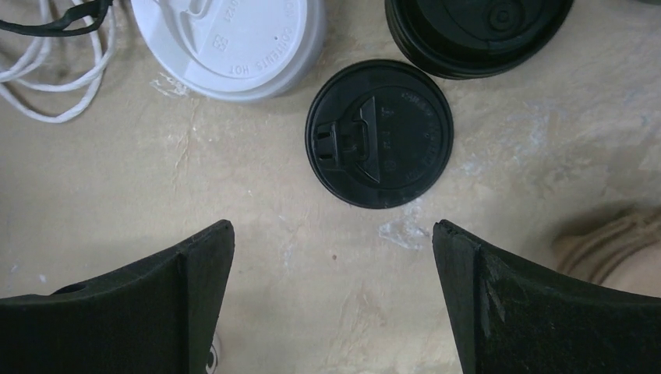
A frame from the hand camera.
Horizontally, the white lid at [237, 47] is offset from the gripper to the left.
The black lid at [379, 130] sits 72 millimetres from the gripper's fingertips.
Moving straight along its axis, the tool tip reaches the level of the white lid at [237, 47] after 73 millimetres.
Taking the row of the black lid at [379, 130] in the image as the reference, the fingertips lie below it.
